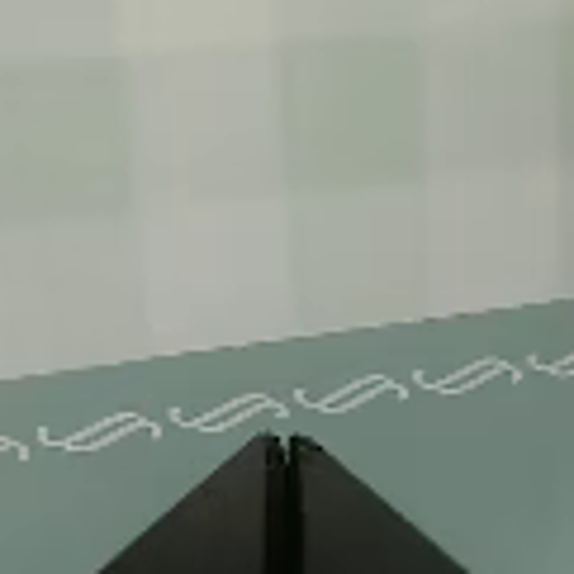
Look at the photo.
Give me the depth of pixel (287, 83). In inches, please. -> approx. 11.6 in
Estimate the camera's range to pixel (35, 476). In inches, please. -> approx. 11.9 in
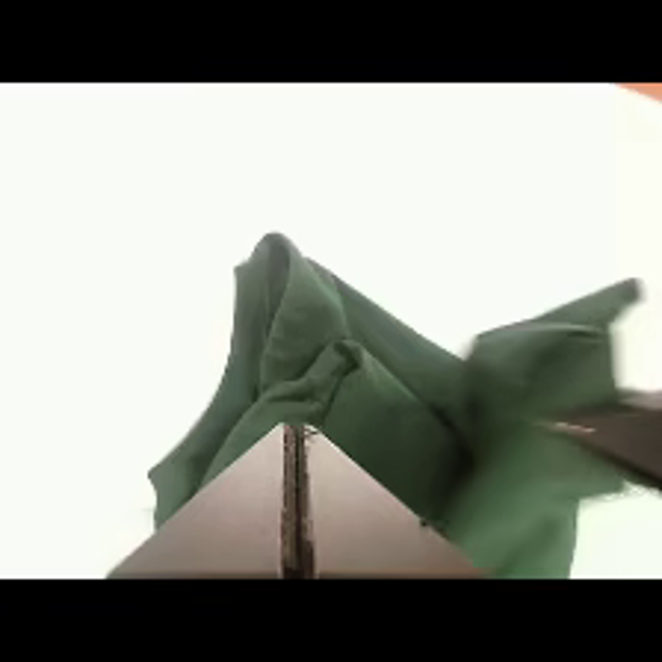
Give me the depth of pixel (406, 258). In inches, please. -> approx. 21.1 in
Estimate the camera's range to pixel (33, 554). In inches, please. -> approx. 15.0 in
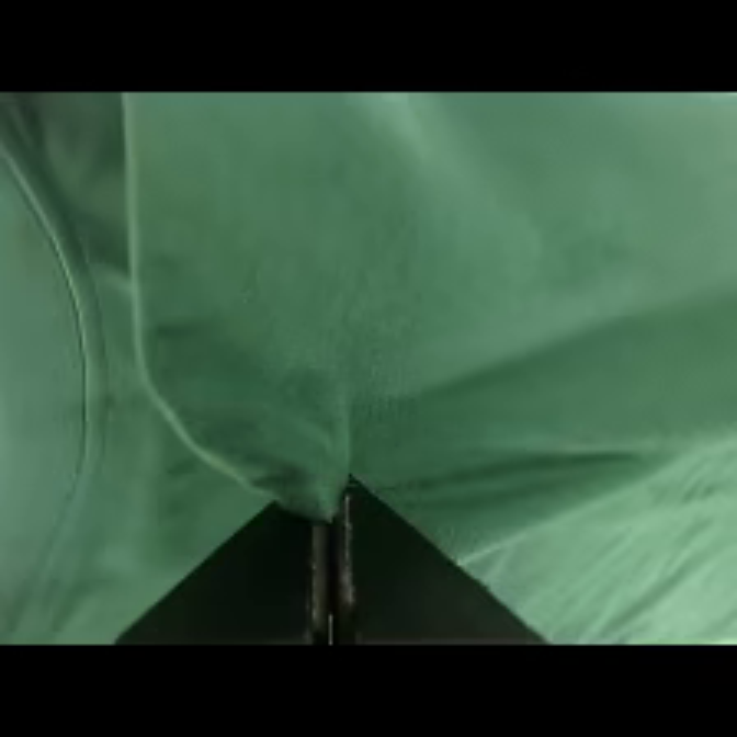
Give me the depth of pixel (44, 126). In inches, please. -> approx. 6.2 in
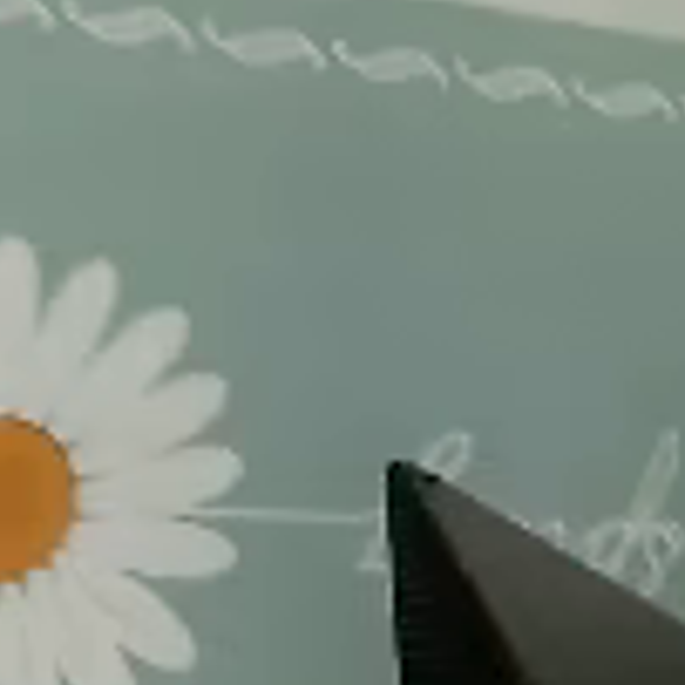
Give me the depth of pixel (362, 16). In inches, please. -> approx. 15.9 in
